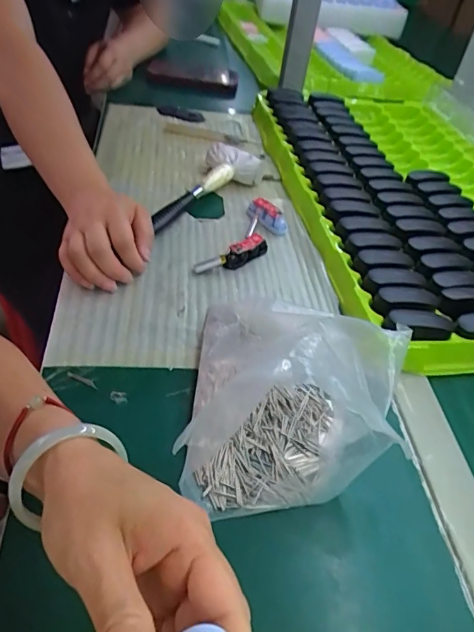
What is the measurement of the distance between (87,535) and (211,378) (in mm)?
202

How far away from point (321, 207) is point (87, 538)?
0.468m

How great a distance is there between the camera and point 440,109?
0.807 m

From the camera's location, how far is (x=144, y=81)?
33.52 inches

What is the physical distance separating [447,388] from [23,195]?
0.679 metres

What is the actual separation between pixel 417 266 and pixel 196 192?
271 millimetres

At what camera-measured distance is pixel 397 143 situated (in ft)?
2.520

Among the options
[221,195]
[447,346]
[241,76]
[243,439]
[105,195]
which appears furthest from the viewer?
[241,76]

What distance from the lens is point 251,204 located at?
1.917 ft

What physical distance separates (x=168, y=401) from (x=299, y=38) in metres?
0.651

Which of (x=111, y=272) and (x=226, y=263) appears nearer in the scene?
(x=111, y=272)

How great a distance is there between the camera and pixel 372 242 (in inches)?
20.03

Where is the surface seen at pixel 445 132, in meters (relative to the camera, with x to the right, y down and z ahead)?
(0.356, -0.314, 0.805)

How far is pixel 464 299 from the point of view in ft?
1.528

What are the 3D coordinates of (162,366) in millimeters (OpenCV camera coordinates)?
(-64, 44, 408)

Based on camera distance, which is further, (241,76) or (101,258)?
(241,76)

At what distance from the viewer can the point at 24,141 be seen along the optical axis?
1.774 feet

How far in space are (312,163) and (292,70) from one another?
278mm

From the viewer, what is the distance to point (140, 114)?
74.5 centimetres

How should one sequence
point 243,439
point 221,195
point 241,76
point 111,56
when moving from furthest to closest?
point 241,76
point 111,56
point 221,195
point 243,439

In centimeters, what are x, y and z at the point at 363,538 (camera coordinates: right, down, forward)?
(9.2, 16.2, 34.4)

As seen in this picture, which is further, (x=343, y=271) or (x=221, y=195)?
(x=221, y=195)

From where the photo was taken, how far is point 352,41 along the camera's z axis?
1077mm
